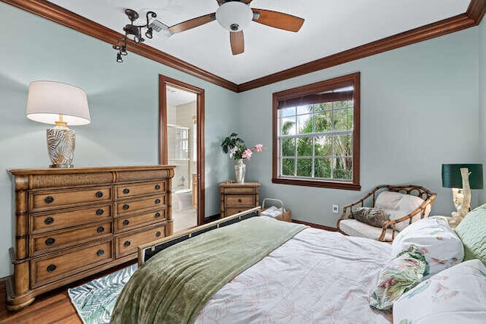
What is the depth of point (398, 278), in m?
0.930
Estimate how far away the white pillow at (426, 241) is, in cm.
103.6
